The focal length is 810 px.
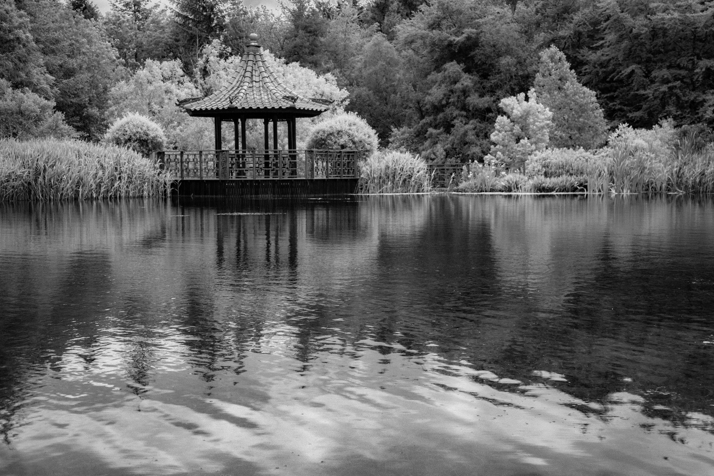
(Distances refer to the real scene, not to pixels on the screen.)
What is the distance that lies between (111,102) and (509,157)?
1039 inches

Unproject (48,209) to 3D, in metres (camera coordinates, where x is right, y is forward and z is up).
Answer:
(-7.20, 18.78, 0.66)

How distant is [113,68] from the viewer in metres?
56.1

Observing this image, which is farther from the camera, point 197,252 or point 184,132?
point 184,132

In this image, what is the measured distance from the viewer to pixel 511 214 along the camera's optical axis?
1698cm

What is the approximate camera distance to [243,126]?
29.9 m

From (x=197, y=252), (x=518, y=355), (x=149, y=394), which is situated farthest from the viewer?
(x=197, y=252)

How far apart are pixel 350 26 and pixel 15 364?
60079 millimetres

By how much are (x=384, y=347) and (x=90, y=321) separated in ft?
7.13

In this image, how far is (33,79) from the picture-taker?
40.0 m

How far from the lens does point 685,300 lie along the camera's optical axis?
6.33m

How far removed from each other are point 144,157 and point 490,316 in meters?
23.8

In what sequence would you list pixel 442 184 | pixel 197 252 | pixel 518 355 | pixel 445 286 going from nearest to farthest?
1. pixel 518 355
2. pixel 445 286
3. pixel 197 252
4. pixel 442 184

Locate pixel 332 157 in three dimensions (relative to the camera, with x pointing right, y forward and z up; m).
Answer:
(-0.89, 29.61, 2.94)

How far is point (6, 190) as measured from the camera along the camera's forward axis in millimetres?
23141

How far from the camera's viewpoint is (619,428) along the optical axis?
3.29 metres

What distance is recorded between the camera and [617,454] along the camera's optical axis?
3.00 m

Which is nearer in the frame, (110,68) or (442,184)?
(442,184)

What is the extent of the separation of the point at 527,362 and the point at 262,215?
12.9 metres

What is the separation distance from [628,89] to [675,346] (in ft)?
134

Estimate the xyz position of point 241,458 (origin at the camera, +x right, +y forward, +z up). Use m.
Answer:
(-0.43, 2.98, -0.82)

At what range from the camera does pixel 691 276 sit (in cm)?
759

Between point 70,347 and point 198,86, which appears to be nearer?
point 70,347
